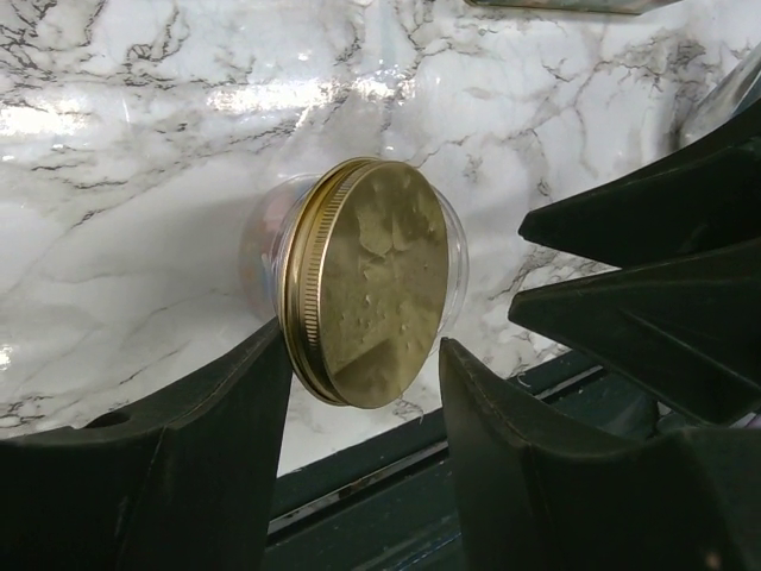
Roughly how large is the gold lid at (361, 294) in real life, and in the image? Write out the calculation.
Physical size ≈ 8.3 cm
Endpoints: (347, 403), (379, 161)
Size in pixels = sqrt((379 - 347)^2 + (403 - 161)^2) = 244 px
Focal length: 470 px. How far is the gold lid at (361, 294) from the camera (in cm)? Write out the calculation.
Depth = focal length * physical size / size in pixels = 470 * 8.3 / 244 = 16.0 cm
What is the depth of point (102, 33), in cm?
16.9
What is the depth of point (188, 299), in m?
0.20
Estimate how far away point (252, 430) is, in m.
0.10
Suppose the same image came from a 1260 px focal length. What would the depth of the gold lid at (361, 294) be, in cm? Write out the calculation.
Depth = focal length * physical size / size in pixels = 1260 * 8.3 / 244 = 42.9 cm
